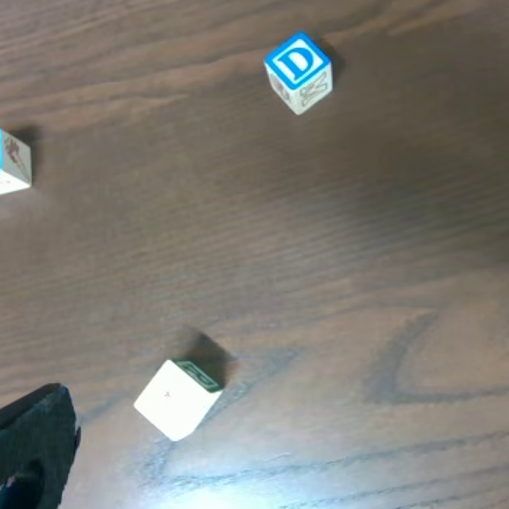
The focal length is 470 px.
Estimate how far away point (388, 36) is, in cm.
30.6
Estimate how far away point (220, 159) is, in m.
0.301
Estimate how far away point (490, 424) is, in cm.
25.1
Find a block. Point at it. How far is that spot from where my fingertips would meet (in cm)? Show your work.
Where the fingertips would meet: pixel (294, 420), depth ~ 9.5 cm
Block: pixel (297, 64), depth ~ 27.6 cm
Forward = object depth - fingertip depth = 27.6 - 9.5 = 18.1 cm
Right of the fingertips ~ 0.1 cm
Down from the fingertips ~ -14.3 cm
Straight-line distance = sqrt(forward**2 + right**2 + down**2) = sqrt(18.1**2 + 0.1**2 + (-14.3)**2) = 23.1 cm
